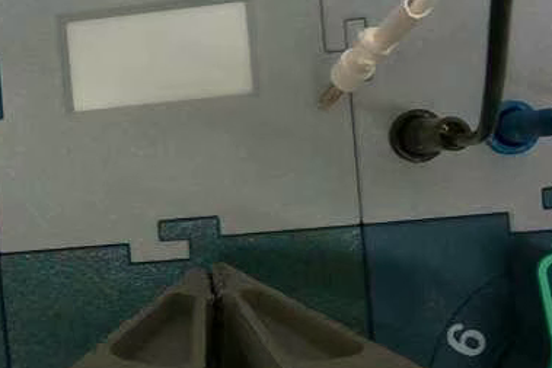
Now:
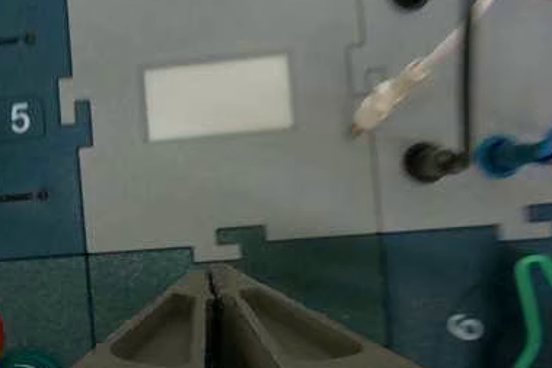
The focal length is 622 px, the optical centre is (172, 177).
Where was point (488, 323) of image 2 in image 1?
[494, 335]
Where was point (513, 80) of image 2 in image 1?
[528, 31]
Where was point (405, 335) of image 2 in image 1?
[393, 350]
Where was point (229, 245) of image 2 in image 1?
[174, 241]
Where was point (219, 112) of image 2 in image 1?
[160, 74]
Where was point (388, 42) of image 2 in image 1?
out of view
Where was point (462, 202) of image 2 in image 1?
[464, 185]
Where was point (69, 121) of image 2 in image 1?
out of view
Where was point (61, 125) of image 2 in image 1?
out of view
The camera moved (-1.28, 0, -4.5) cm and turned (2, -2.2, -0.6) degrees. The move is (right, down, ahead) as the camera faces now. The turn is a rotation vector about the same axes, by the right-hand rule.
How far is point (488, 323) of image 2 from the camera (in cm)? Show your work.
Match in image 1: (494, 335)
Lens distortion: small
Corrected for the turn = (494, 335) rotated by (-2, 2.2, 0.6) degrees = (526, 366)
Disparity in y = 366 − 323 = 43 px
Pixels from centre = 366 − 177 = 189 px
Depth = (focal length × move down − pixels from centre × move ahead) ÷ disparity = (622 × 0 − 189 × (-4.5)) ÷ 43 = (0 − (-850.5)) ÷ 43 = 850.5 ÷ 43 = 19.8 cm
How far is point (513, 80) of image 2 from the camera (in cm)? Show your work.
Match in image 1: (528, 31)
Lens distortion: small
Corrected for the turn = (528, 31) rotated by (-2, 2.2, 0.6) degrees = (559, 55)
Disparity in x = 559 − 513 = 46 px
Pixels from centre = 559 − 172 = 387 px
Depth = (focal length × move right − pixels from centre × move ahead) ÷ disparity = (622 × (-1.28) − 387 × (-4.5)) ÷ 46 = (-796.16 − (-1741.5)) ÷ 46 = 945.34 ÷ 46 = 20.6 cm
